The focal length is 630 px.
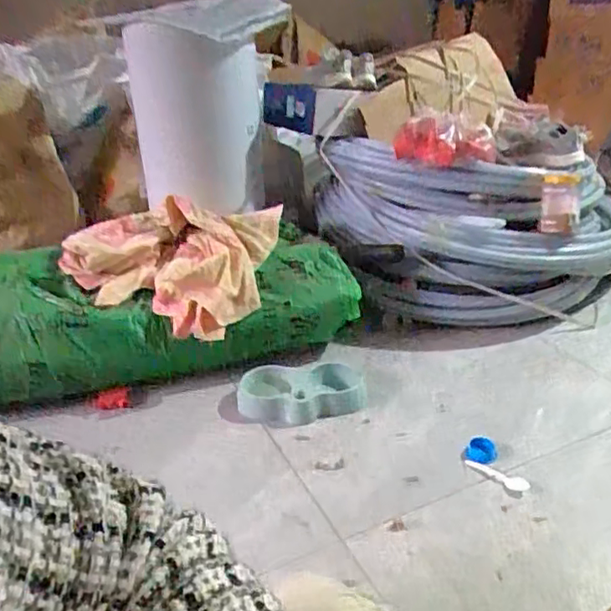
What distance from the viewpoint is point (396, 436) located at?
53.64 inches

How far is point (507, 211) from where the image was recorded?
1.79 m

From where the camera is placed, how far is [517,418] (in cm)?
142.1

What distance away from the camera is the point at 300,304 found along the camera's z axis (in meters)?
1.52

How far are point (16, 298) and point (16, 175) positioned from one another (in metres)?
0.82

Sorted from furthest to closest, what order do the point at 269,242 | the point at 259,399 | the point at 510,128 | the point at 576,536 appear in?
the point at 510,128 → the point at 269,242 → the point at 259,399 → the point at 576,536

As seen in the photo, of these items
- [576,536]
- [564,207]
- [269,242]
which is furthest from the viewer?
[564,207]

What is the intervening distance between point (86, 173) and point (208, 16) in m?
0.89

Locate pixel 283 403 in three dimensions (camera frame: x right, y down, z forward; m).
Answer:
(-0.049, 0.217, 1.395)

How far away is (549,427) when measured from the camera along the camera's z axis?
1401 millimetres

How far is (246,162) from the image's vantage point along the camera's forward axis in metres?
2.18

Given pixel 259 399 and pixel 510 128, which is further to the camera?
pixel 510 128

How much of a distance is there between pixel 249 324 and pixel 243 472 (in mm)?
362

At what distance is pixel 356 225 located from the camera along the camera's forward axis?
1820mm

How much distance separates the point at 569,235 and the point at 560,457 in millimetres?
682

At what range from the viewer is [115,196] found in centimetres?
205.8

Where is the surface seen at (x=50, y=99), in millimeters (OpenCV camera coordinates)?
(-777, -629, 1914)

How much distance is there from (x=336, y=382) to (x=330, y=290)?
0.25 meters

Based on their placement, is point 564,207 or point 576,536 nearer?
point 576,536

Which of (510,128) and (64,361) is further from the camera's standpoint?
(510,128)

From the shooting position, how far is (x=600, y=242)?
1779 millimetres

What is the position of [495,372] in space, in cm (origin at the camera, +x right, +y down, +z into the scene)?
(48.4, 17.1, 159.5)

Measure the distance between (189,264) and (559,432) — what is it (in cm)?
91.6
